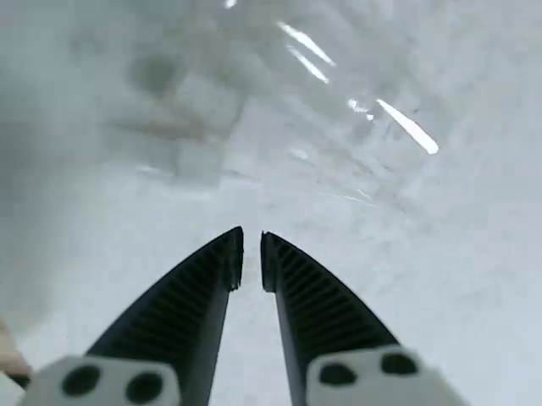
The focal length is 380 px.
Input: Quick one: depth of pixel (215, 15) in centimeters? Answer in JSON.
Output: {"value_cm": 16.6}
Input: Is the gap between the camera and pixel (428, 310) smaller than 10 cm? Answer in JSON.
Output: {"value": false}
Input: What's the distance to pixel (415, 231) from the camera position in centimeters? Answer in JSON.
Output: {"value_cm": 22.3}
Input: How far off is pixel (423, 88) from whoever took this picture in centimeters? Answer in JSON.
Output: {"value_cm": 20.1}
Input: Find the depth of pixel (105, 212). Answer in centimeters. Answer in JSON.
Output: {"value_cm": 18.1}
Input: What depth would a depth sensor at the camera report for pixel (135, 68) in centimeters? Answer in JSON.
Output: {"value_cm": 16.3}
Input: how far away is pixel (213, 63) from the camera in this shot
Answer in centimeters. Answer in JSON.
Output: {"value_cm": 17.2}
